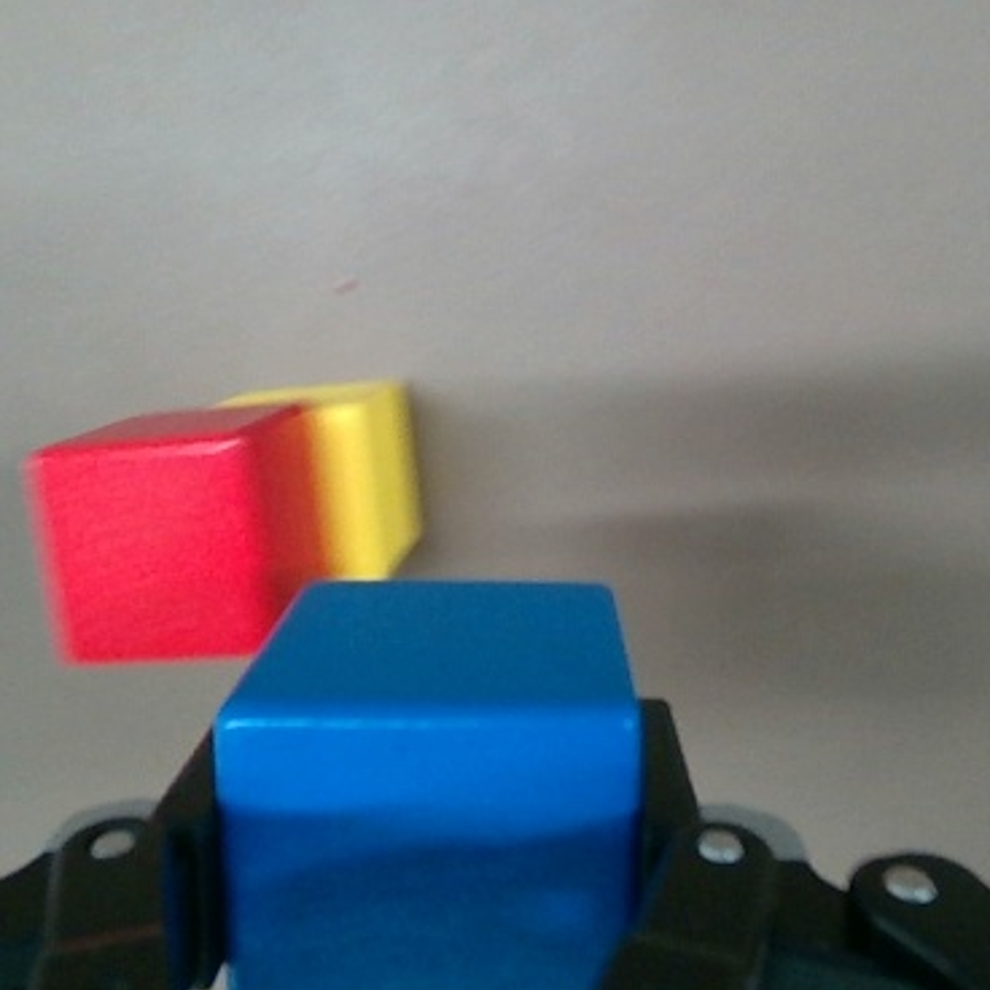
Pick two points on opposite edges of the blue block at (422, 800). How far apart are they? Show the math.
True size ~ 5.0 cm
Opposite edges: (219, 800), (636, 800)
Size in the image = 636 - 219 = 417 px
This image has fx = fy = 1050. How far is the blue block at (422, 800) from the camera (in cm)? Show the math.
Distance from the camera = focal length * true size / size in the image = 1050 * 5.0 / 417 = 12.6 cm
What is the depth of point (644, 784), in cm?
12.7
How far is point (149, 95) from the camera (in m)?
0.312
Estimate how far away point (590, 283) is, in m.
0.303
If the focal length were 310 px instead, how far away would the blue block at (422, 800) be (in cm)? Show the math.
Distance from the camera = focal length * true size / size in the image = 310 * 5.0 / 417 = 3.7 cm
